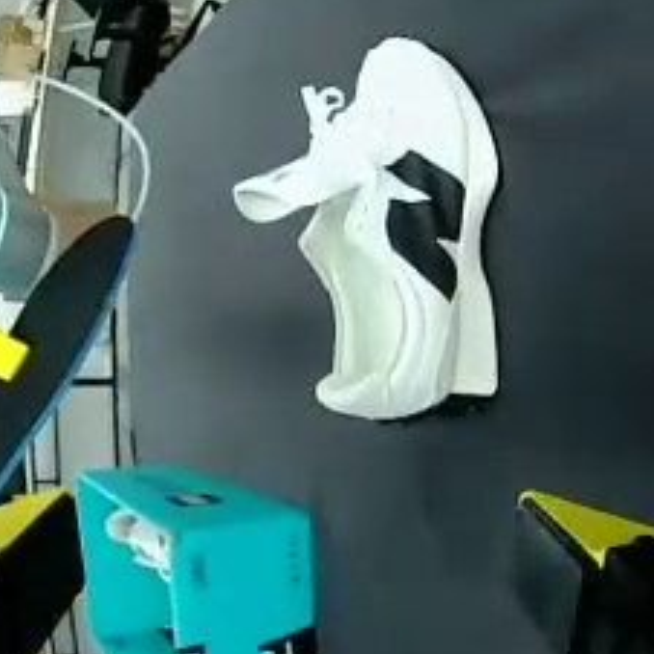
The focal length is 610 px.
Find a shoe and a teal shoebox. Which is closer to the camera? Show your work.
Shoe: at (397, 172), depth ≈ 41.5 cm
Teal shoebox: at (209, 646), depth ≈ 50.3 cm
Comparison: 41.5 < 50.3
Answer: shoe
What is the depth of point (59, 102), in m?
3.34
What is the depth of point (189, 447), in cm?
85.8
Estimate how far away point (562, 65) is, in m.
0.37
